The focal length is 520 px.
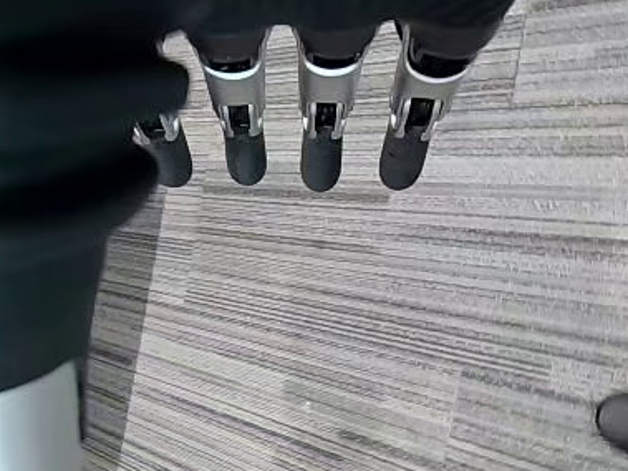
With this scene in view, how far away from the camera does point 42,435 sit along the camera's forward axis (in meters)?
0.063

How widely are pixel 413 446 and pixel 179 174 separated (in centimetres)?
54.1

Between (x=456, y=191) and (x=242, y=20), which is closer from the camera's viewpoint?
(x=242, y=20)

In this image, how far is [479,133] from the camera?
64.2 cm

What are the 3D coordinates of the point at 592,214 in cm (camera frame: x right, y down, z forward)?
(28.3, -1.8, 56.5)

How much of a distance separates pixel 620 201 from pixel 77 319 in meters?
0.595

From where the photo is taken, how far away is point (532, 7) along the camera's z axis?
2.098ft

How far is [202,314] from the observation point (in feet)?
2.680

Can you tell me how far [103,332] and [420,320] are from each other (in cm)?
60.5

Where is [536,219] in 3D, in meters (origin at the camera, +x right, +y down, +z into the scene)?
(0.238, -0.014, 0.591)

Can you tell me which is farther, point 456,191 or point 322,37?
point 456,191

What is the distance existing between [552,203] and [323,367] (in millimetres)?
334

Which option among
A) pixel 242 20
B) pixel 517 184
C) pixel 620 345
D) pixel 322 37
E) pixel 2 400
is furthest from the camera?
pixel 517 184

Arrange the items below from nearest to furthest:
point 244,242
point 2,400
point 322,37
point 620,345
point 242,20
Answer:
1. point 2,400
2. point 242,20
3. point 322,37
4. point 620,345
5. point 244,242

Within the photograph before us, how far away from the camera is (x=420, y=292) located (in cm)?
64.0

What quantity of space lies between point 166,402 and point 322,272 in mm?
355

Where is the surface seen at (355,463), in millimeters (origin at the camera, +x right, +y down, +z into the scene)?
(53, 291, 642)

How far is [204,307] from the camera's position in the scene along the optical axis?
81.7 cm

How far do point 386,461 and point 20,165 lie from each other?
64.9cm

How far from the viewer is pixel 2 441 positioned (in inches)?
2.29

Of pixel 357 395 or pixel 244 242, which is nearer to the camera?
pixel 357 395

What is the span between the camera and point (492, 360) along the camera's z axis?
1.915 feet

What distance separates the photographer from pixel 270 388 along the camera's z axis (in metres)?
0.726
